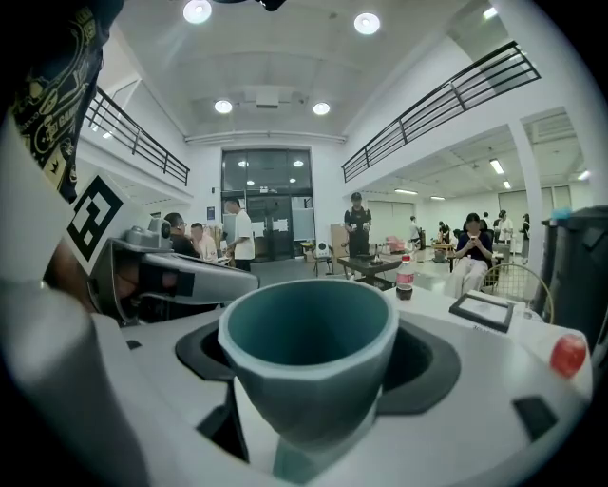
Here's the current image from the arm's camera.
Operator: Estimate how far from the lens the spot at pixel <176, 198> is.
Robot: 339.6cm
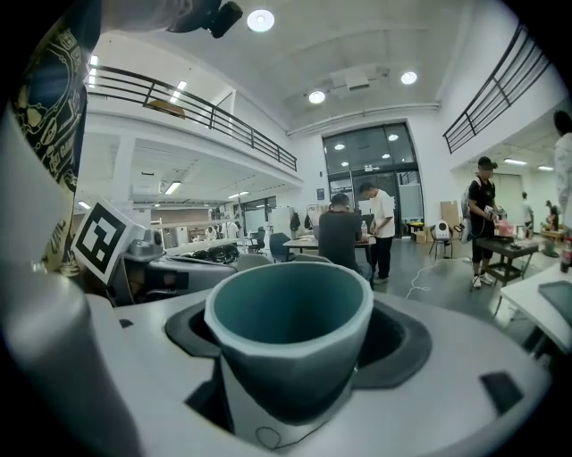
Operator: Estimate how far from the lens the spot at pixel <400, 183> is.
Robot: 401.3cm
